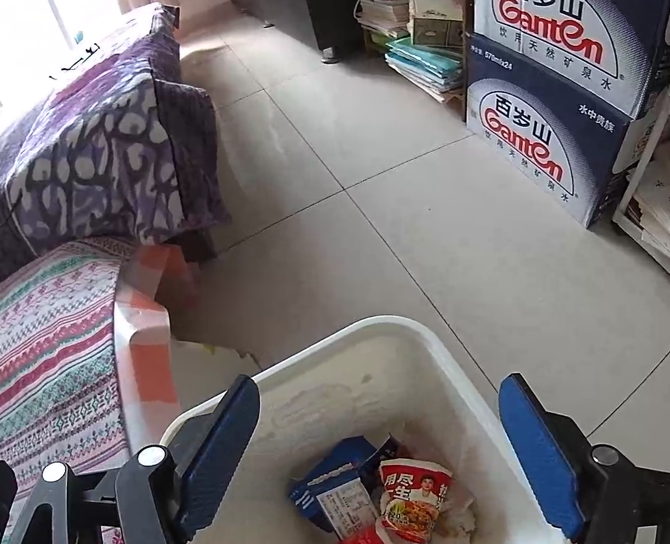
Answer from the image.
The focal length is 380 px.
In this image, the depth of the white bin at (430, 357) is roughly 24.1 centimeters.
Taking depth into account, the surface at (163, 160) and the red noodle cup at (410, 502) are 51.0 centimeters apart.
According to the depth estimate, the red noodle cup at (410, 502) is 31.4 centimeters from the camera.
